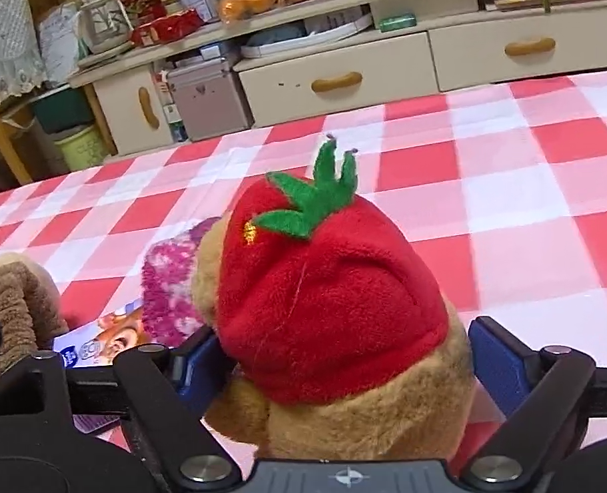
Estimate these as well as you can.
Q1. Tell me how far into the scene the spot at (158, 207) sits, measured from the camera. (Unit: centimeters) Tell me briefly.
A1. The camera is 35.9 cm from the spot at (158, 207).

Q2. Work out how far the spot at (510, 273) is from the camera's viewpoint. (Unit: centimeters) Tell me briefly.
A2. Somewhere near 19.8 cm.

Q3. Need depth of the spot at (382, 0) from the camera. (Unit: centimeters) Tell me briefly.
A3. It's about 114.0 cm away.

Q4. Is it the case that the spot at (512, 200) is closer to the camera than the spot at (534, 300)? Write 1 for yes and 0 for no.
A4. 0

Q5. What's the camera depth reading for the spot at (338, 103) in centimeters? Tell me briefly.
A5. Roughly 127.0 cm from the viewpoint.

